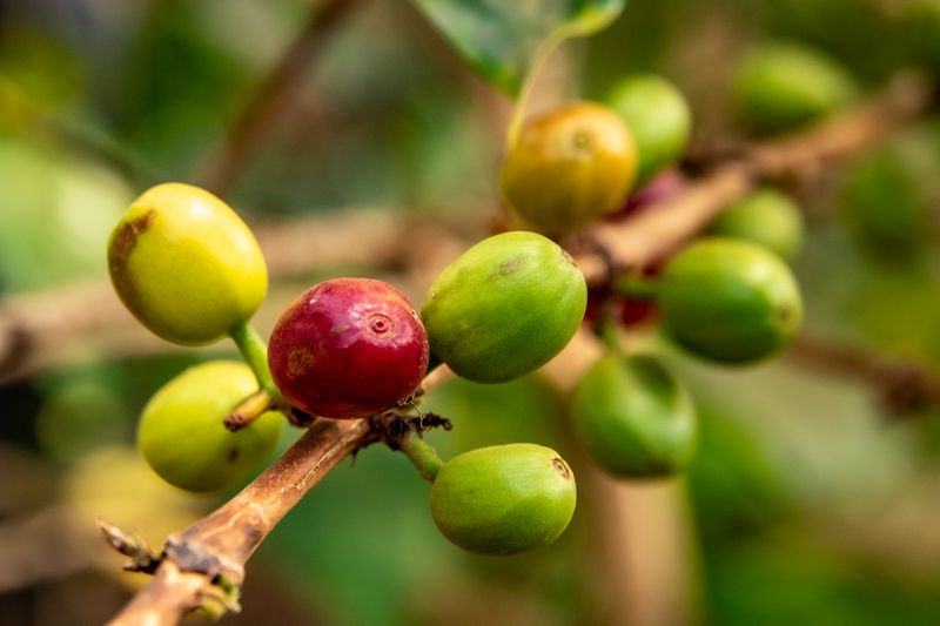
(1) Looking at the picture, what's the actual width of the coffee cherry seen at (186, 264)?
1. 13mm
2. 106mm
3. 52mm
4. 26mm
Solution: 1. 13mm
(2) Set the gripper width for the red coffee cherry seen at (348, 349): how wide is it?
Solution: 13mm.
